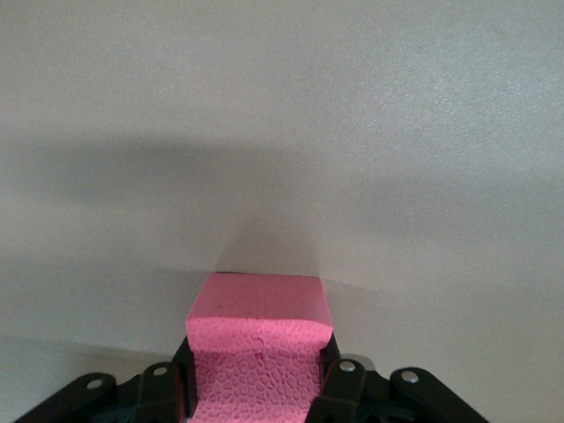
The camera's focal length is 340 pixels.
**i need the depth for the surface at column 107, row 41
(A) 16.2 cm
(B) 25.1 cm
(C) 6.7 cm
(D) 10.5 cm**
A

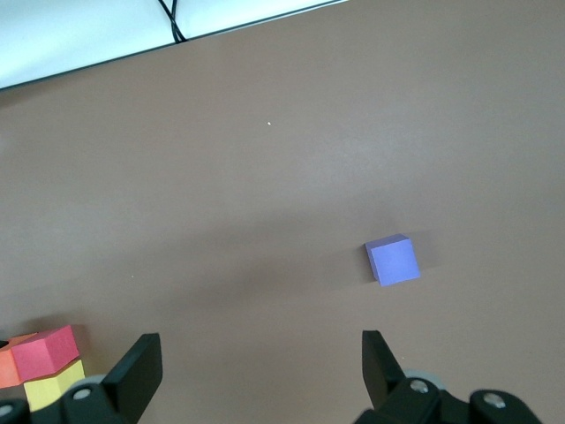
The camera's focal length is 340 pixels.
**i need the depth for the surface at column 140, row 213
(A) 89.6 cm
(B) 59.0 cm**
B

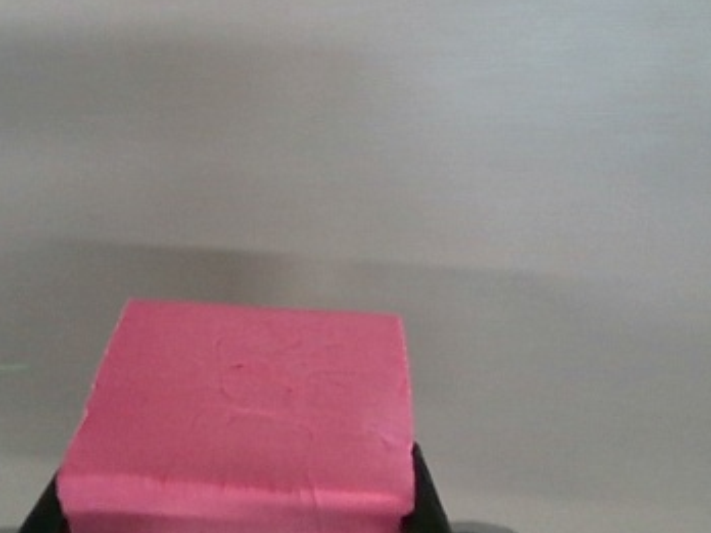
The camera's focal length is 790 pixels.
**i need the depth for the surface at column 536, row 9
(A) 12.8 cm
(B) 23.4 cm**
B

